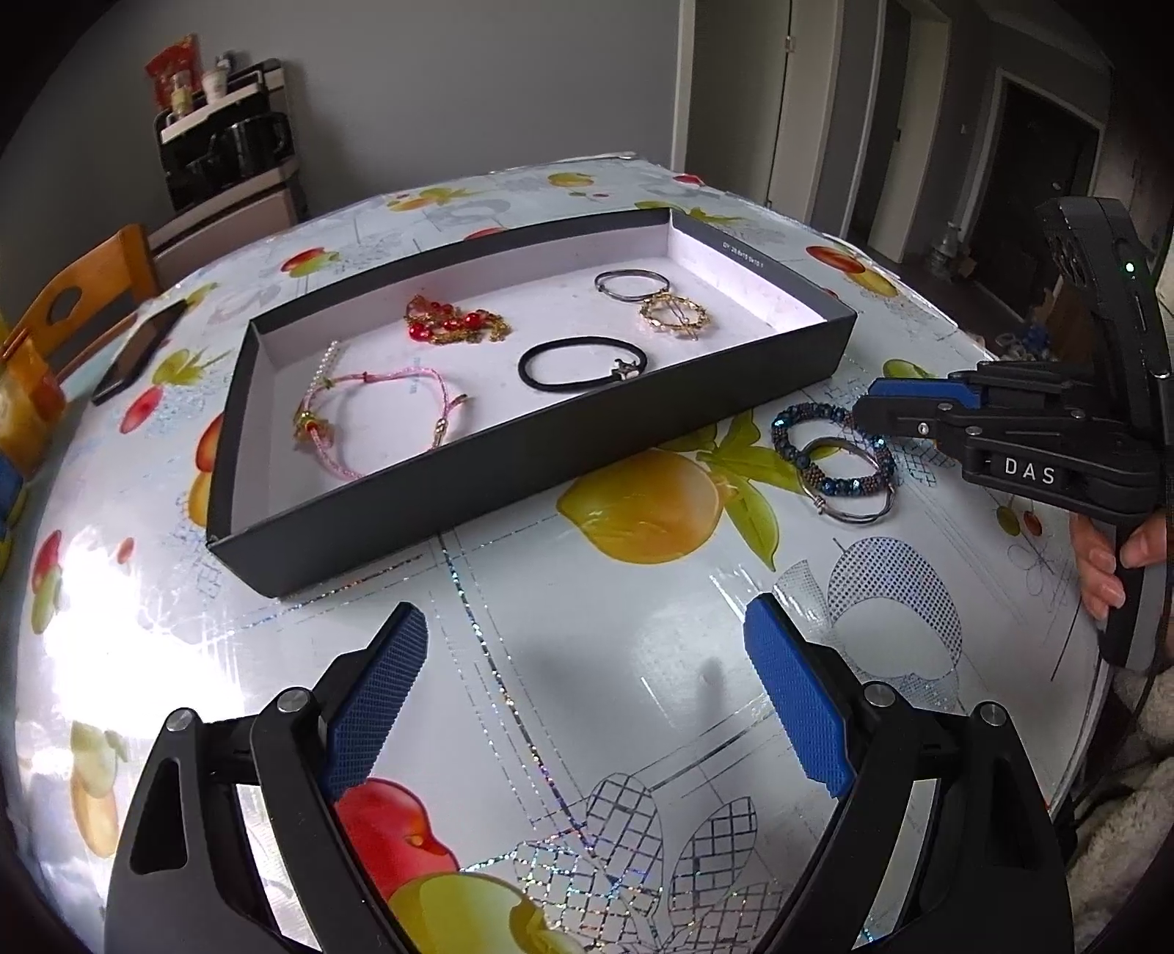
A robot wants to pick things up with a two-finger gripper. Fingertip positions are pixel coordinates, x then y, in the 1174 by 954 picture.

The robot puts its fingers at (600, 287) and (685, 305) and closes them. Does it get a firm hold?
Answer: No

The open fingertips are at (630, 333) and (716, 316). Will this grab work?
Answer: Yes

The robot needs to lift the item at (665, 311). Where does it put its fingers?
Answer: [[580, 296], [719, 329]]

